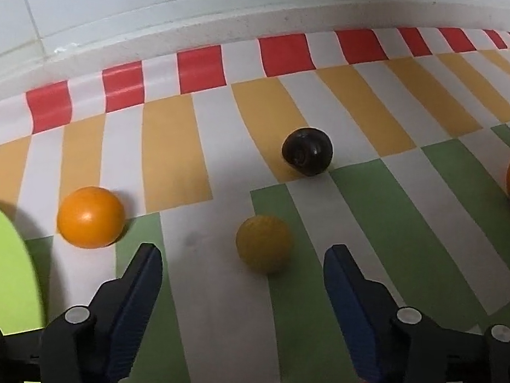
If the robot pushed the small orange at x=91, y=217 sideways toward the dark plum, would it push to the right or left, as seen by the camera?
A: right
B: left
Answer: A
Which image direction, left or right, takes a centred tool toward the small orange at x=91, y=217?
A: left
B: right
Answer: A
